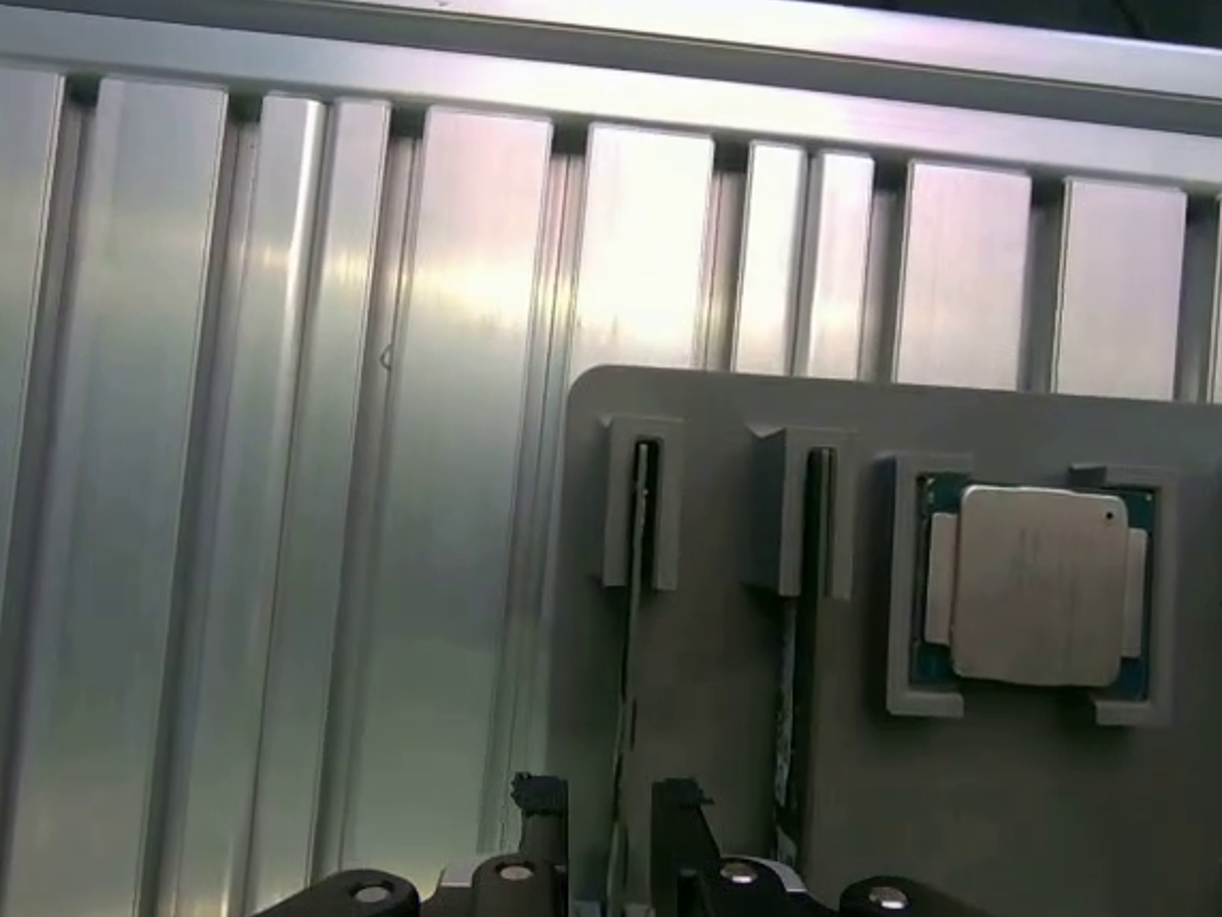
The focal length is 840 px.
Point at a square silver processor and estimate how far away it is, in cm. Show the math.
Position in the image: (1037, 618)
Endpoints: (1035, 685), (1044, 491)
Span in the image = √((1044 - 1035)² + (685 - 491)²) = 194 px
Real span ≈ 4.2 cm
Depth = focal length × real span / span in the image = 840 × 4.2 / 194 = 18.2 cm
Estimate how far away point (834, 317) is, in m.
0.206
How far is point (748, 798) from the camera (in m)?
0.191
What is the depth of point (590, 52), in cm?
20.6
